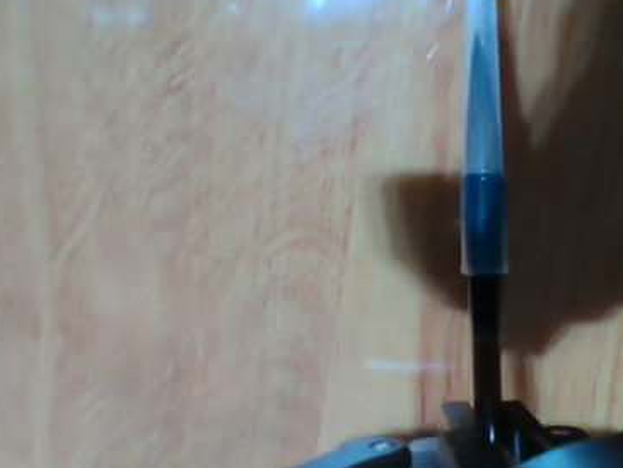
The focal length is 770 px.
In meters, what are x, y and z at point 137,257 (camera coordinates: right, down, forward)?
(-0.059, 0.008, 0.265)

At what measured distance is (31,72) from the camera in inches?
9.50

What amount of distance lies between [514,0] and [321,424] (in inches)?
6.41

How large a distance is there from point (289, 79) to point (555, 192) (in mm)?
86

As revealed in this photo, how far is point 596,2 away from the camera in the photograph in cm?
20.3

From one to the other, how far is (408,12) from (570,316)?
110mm

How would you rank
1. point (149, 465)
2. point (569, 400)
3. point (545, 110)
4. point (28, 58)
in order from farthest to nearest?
point (149, 465) → point (569, 400) → point (28, 58) → point (545, 110)

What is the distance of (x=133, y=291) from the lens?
0.891 ft

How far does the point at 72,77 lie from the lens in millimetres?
240

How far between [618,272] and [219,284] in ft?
0.43

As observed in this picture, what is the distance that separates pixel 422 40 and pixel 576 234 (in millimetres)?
76

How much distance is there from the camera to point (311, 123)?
23.2 centimetres

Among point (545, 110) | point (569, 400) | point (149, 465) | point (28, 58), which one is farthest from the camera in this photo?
point (149, 465)

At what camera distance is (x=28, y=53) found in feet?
0.78

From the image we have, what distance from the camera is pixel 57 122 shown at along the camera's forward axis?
9.74 inches

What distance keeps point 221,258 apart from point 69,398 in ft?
0.30

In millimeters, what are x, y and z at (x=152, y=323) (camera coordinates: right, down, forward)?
(-56, 32, 277)

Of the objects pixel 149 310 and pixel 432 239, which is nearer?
pixel 432 239

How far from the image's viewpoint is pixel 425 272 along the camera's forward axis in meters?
0.25

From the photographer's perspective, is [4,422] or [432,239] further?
[4,422]

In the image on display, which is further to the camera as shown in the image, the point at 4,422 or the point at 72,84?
the point at 4,422

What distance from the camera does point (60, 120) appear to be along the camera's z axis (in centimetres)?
24.7

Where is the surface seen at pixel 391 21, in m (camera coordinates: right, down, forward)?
(0.022, -0.059, 0.214)
